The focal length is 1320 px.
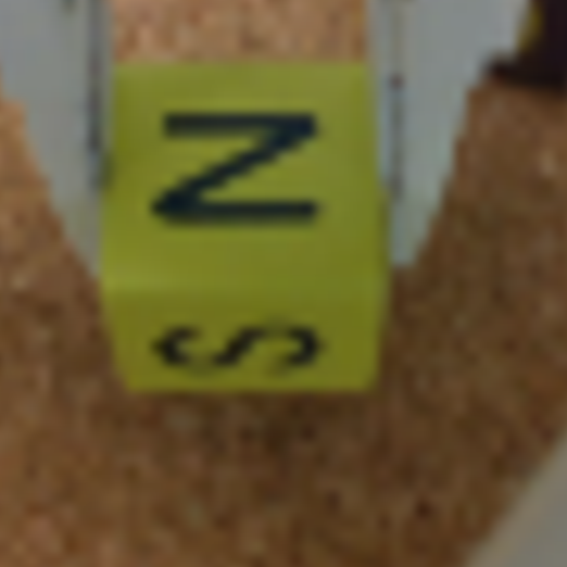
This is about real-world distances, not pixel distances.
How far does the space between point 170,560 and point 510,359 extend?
0.062 m

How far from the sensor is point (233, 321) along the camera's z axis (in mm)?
207

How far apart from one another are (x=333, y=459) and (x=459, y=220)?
4.8 cm

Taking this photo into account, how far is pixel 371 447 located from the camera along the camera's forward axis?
0.205 m

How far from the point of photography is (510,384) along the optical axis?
210 millimetres

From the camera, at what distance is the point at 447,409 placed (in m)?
0.208

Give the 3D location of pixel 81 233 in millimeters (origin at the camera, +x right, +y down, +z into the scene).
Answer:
(-31, -8, 204)

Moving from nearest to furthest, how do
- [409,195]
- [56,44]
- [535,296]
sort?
[56,44] → [409,195] → [535,296]

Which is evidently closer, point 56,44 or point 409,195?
point 56,44

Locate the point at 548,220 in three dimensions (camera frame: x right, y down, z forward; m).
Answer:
(0.045, -0.011, 0.224)

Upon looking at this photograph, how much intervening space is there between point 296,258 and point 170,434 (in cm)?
3.5

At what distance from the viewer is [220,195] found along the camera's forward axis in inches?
7.81

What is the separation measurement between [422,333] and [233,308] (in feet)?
0.107

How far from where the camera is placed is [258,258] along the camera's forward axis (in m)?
0.196

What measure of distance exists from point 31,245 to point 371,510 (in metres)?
0.072

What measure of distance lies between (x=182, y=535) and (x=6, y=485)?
28mm

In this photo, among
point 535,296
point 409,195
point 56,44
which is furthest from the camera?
point 535,296

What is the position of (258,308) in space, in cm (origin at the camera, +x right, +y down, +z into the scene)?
(-0.4, 0.4, 20.2)

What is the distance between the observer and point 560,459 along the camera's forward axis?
204 mm

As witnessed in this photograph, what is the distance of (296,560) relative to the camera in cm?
19.7

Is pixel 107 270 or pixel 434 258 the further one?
pixel 434 258

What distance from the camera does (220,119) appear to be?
7.94 inches

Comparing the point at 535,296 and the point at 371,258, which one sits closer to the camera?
the point at 371,258
